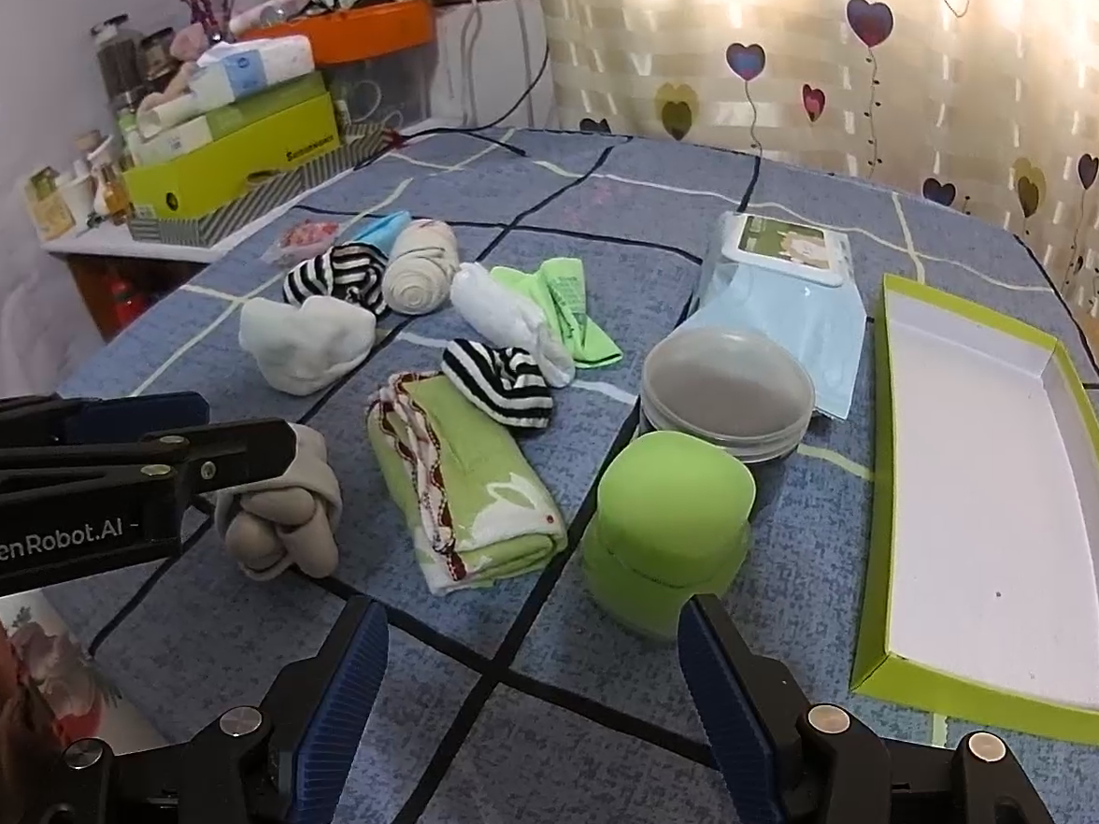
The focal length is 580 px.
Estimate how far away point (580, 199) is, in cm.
48.8
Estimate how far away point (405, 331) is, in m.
0.35
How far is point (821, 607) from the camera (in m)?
0.20
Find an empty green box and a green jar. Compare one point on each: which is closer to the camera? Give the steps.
Empty green box: at (998, 513), depth ≈ 22.2 cm
Green jar: at (667, 531), depth ≈ 16.9 cm
Comparison: 16.9 < 22.2
Answer: green jar
